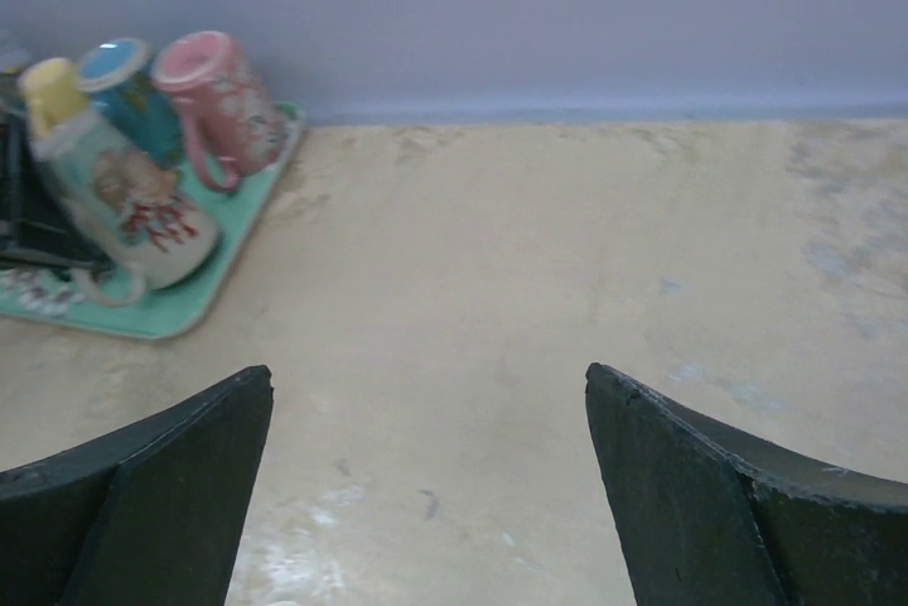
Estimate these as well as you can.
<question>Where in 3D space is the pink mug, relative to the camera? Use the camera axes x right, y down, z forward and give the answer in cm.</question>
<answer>(-20.4, -21.0, 49.4)</answer>
